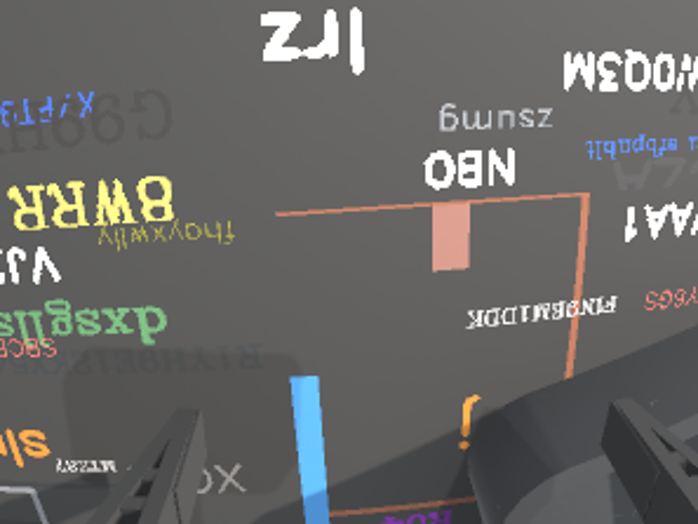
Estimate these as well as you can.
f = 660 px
foreground pick, the spot at pixel [41, 374] vs the spot at pixel [186, 22] - The spot at pixel [186, 22].
depth at the spot at pixel [492, 48] - 15.0 cm.
the spot at pixel [254, 313] distance from the spot at pixel [186, 22] - 7.5 cm.
distance between the spot at pixel [532, 64] and the spot at pixel [353, 499] - 13.7 cm.
viewer distance to the spot at pixel [494, 327] - 17.9 cm.
farther from viewpoint the spot at pixel [254, 313] vs the spot at pixel [353, 499] - The spot at pixel [353, 499].
depth of the spot at pixel [532, 64] - 15.3 cm.
